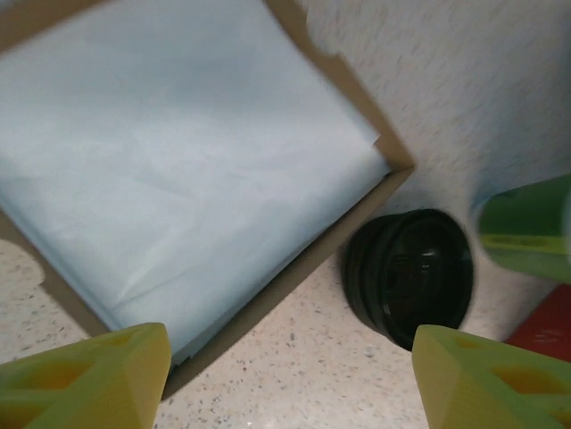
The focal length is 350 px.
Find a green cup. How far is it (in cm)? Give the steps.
Location: (524, 221)
Edges: (524, 186), (524, 272)
Size in the image = 272 − 186 = 86 px
Actual size ≈ 6.3 cm
Depth = focal length × actual size / size in the image = 350 × 6.3 / 86 = 25.6 cm
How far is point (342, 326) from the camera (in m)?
0.268
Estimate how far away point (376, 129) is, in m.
0.240
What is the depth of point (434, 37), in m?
0.302
